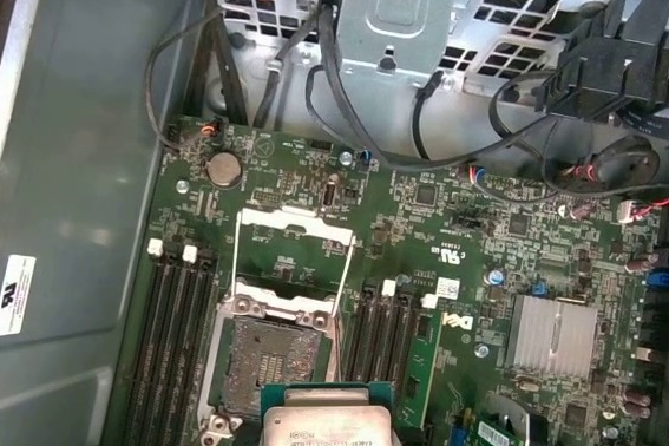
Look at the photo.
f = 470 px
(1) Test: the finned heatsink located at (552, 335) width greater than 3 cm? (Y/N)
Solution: Y
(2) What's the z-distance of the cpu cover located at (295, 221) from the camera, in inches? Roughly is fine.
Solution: 11 in
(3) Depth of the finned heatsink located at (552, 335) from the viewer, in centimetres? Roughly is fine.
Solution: 27 cm
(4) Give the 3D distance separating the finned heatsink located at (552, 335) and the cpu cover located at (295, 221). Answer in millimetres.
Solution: 163 mm
